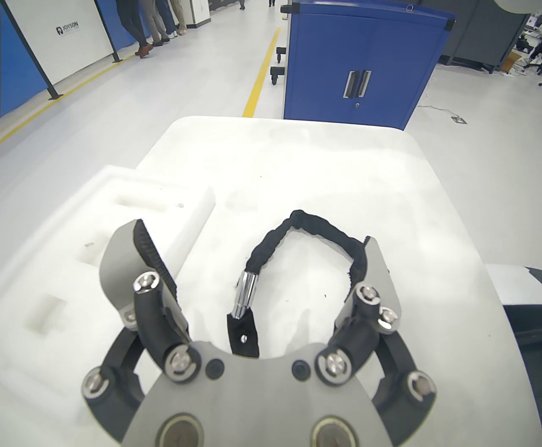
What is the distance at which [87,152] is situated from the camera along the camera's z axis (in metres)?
1.536

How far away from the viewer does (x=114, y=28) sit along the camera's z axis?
2.899 m

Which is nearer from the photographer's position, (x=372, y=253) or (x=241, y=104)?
(x=372, y=253)

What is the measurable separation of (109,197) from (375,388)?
429mm

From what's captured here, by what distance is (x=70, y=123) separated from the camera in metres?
1.866

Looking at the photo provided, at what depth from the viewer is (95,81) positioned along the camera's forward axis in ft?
8.570

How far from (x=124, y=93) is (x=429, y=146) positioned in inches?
124.14

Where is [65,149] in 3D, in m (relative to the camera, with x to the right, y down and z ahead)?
(-1.614, -0.646, 1.581)

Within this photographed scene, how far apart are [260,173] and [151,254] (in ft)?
1.052

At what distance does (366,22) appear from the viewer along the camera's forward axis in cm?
69.9

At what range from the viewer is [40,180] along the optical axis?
1357 mm

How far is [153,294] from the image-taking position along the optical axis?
0.081 m

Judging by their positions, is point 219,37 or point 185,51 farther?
point 219,37

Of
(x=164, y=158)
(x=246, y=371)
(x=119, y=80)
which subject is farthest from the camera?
(x=119, y=80)

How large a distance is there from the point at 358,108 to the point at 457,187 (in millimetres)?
958

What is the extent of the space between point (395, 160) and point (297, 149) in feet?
0.674

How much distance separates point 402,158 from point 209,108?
6.458ft

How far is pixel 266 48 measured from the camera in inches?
124.13

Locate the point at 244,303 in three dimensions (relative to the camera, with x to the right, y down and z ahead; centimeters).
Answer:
(-1.6, 8.1, 21.5)

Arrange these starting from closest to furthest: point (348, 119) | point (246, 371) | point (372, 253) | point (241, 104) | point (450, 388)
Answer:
1. point (246, 371)
2. point (372, 253)
3. point (450, 388)
4. point (348, 119)
5. point (241, 104)

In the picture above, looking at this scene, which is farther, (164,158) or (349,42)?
(349,42)

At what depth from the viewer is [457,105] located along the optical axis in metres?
2.012

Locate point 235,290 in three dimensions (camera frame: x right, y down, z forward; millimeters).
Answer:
(-30, 79, 255)
